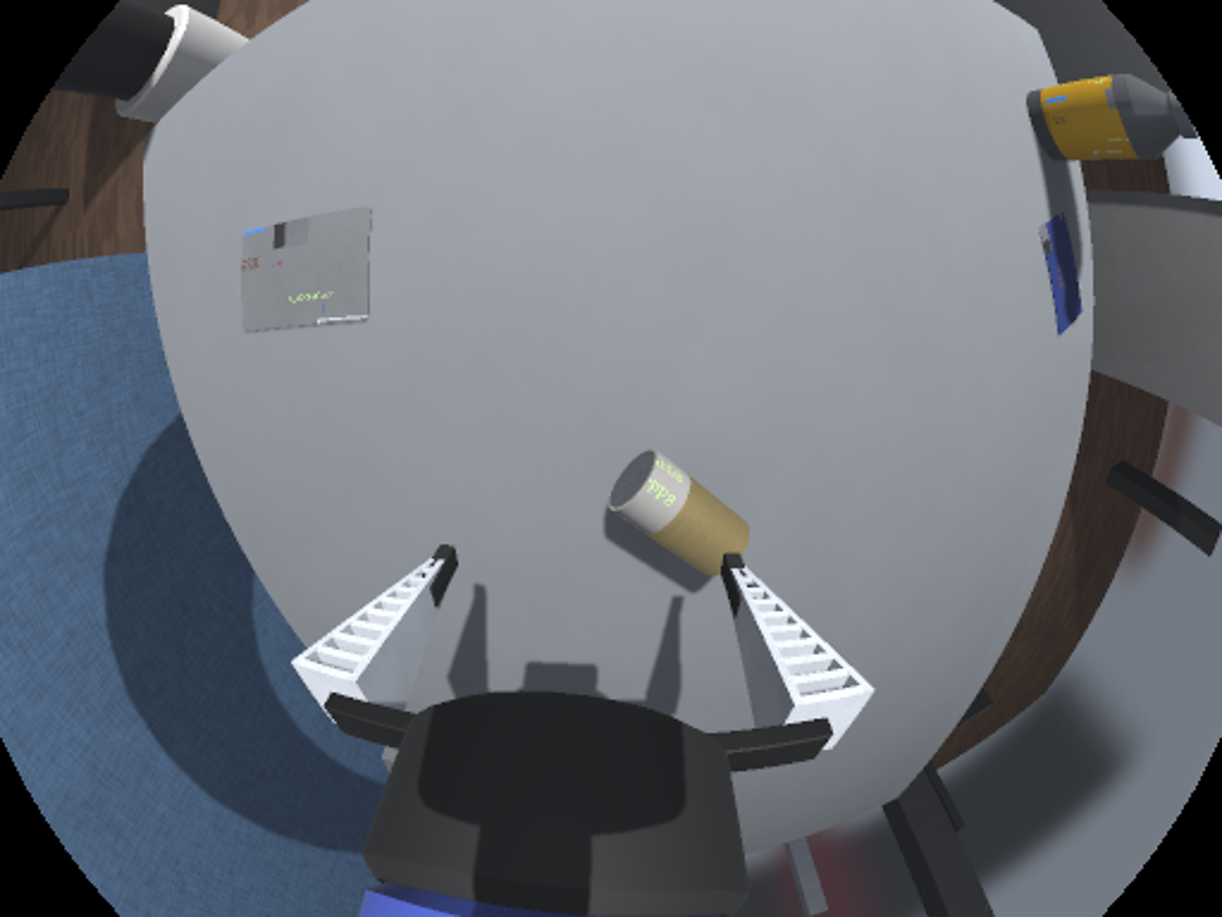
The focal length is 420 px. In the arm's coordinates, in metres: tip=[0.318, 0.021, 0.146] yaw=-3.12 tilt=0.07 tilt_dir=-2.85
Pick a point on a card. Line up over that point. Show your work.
Card: pixel (306, 271)
Where the gripper would land: (586, 495)
Error right in the picture: about -0.134 m
Error up in the picture: about 0.119 m
Picture right, in the arm's axes = (cos(yaw), sin(yaw)) = (cos(-3.12), sin(-3.12)) = (-1.000, -0.022)
Picture up, in the arm's axes = (-sin(yaw), cos(yaw)) = (0.022, -1.000)
Move = error right * picture right + error up * picture up = -0.134 * (-1.000, -0.022) + 0.119 * (0.022, -1.000) = (0.137, -0.116) m
New position = tip + move = (0.318, 0.021) + (0.137, -0.116) = (0.455, -0.095) m
Length of the move = sqrt(0.137^2 + (-0.116)^2) = 0.180 m
Lined up already (within 0.02 m)? 0.180 >= 0.02, so no
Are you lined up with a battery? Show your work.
Battery: pixel (679, 512)
Where the gripper would land: (586, 495)
Error right in the picture: about 0.039 m
Error up in the picture: about 0.008 m, after correcting for the viewing angle (in raw pixels, the point is below the landing spot)
Picture right, in the arm's axes = (cos(yaw), sin(yaw)) = (cos(-3.12), sin(-3.12)) = (-1.000, -0.022)
Picture up, in the arm's axes = (-sin(yaw), cos(yaw)) = (0.022, -1.000)
Move = error right * picture right + error up * picture up = 0.039 * (-1.000, -0.022) + 0.008 * (0.022, -1.000) = (-0.039, -0.009) m
New position = tip + move = (0.318, 0.021) + (-0.039, -0.009) = (0.279, 0.012) m
Length of the move = sqrt((-0.039)^2 + (-0.009)^2) = 0.040 m
Lined up (within 0.02 m)? 0.040 >= 0.02, so no
